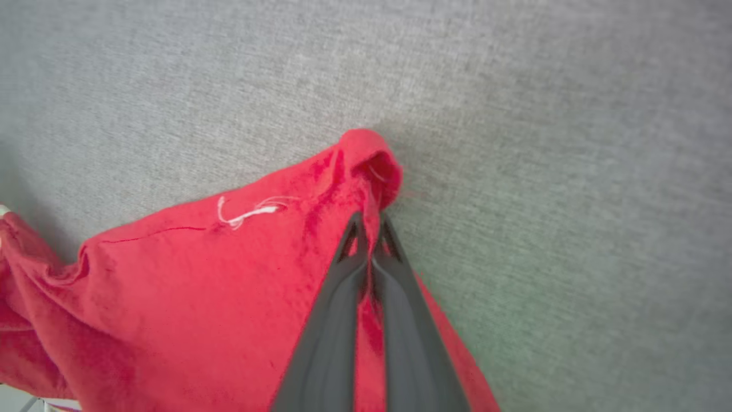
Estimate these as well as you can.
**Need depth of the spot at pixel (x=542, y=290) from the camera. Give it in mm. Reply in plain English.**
About 97 millimetres.

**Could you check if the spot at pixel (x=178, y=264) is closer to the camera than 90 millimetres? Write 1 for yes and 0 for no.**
0

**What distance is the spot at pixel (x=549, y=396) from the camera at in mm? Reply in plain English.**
Around 101 millimetres.

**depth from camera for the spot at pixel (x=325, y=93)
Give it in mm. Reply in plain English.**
It's about 111 millimetres away.

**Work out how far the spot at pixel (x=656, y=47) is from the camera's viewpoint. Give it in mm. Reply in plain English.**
That's 83 millimetres.

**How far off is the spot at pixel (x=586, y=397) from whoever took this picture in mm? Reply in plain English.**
Looks like 97 millimetres.

